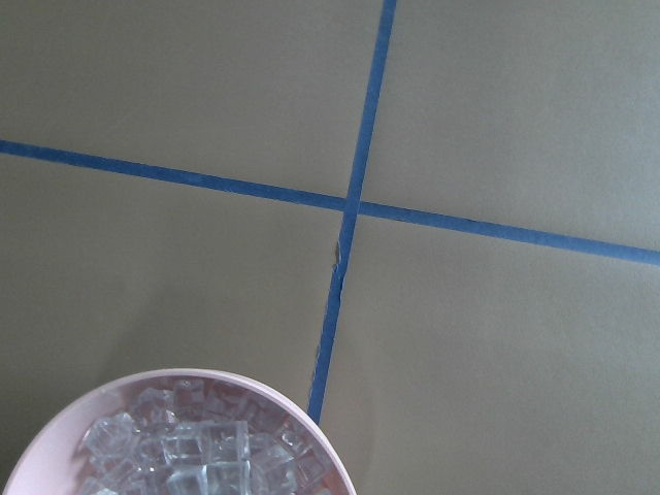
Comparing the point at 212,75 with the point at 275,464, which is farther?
the point at 212,75

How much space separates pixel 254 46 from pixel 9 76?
7.58 inches

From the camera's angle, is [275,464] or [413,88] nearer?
[275,464]

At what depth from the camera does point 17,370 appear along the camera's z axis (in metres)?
0.35

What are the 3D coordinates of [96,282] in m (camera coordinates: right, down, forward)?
(-0.176, 0.027, 0.357)

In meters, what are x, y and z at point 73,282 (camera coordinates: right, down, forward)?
(-0.193, 0.027, 0.358)

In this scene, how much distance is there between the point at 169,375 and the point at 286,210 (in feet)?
0.49

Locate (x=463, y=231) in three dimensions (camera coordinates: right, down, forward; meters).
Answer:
(0.097, -0.011, 0.352)

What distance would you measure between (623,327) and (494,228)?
0.382 ft

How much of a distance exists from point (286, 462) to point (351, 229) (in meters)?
0.16

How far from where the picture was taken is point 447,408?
344mm

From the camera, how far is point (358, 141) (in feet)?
1.17

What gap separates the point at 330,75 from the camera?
1.186 feet

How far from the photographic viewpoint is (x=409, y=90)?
35.9 cm

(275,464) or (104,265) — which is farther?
(104,265)

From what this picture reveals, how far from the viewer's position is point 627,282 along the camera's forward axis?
1.136 feet

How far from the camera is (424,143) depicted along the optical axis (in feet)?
1.17

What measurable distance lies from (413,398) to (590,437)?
0.13 m

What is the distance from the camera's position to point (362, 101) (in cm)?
35.9

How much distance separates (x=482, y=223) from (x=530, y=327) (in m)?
0.08

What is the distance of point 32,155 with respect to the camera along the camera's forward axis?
36.5 cm
